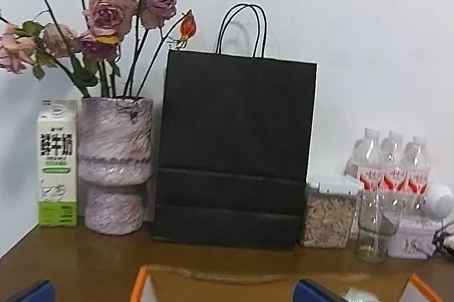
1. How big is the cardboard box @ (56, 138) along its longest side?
roughly 22.8 centimeters
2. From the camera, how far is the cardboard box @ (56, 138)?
roughly 63.2 centimeters
